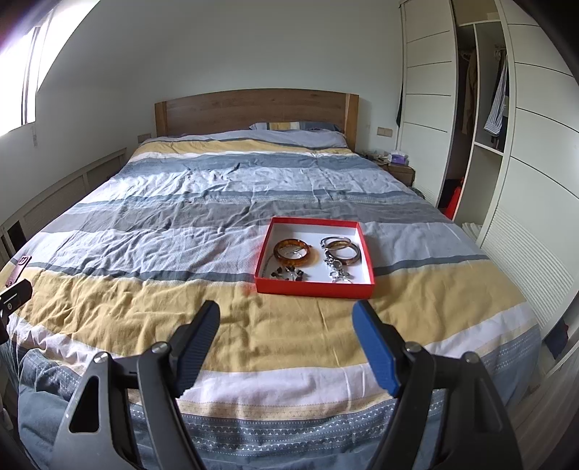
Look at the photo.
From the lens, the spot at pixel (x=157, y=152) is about 51.0 inches away.
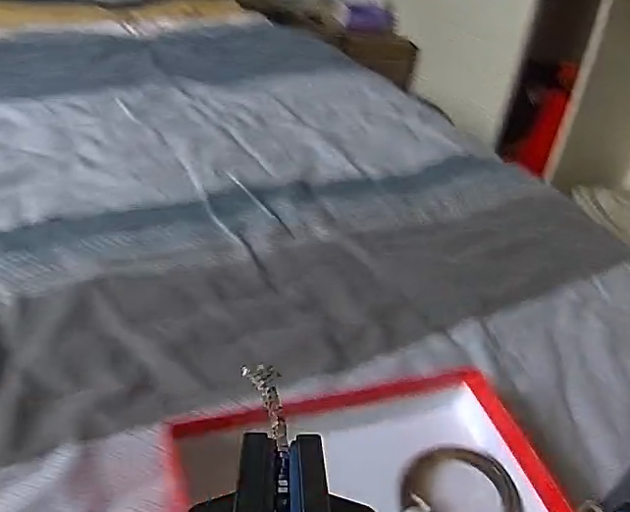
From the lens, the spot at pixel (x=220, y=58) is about 39.5 inches away.
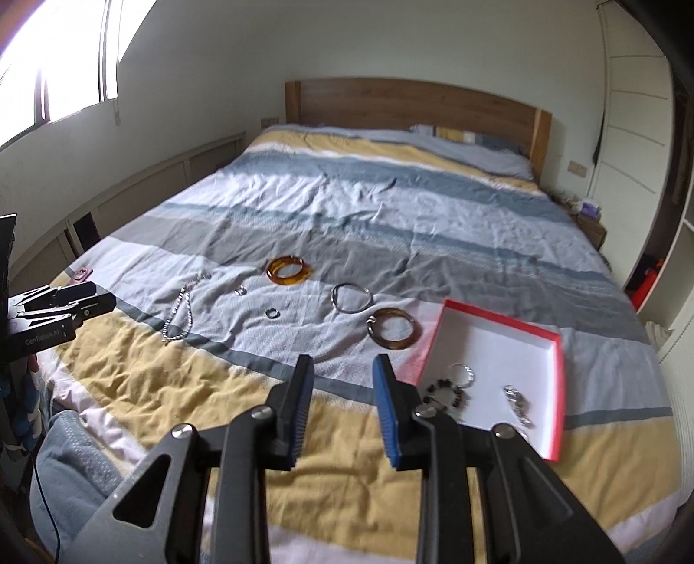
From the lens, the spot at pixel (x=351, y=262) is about 20.4 inches away.
